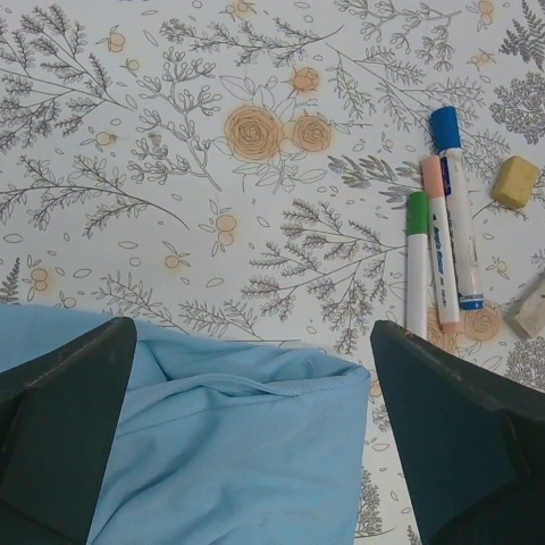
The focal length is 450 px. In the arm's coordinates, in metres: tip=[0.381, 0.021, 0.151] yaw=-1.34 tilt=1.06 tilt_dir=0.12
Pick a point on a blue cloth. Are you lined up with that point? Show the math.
Blue cloth: pixel (236, 449)
Going straight down, the gripper lands at: (216, 341)
Error right in the image ≈ 0.010 m
Error up in the image ≈ -0.058 m
Image right, in the arm's axes = (cos(yaw), sin(yaw)) = (cos(-1.34), sin(-1.34)) = (0.229, -0.973)
Image up, in the arm's axes = (-sin(yaw), cos(yaw)) = (0.973, 0.229)
Move = error right * image right + error up * image up = 0.010 * (0.229, -0.973) + (-0.058) * (0.973, 0.229) = (-0.054, -0.023) m
Goal = tip + move = (0.381, 0.021) + (-0.054, -0.023) = (0.327, -0.002) m
Distance to move = sqrt((-0.054)^2 + (-0.023)^2) = 0.059 m
Lined up (within 0.02 m)? 0.059 >= 0.02, so no
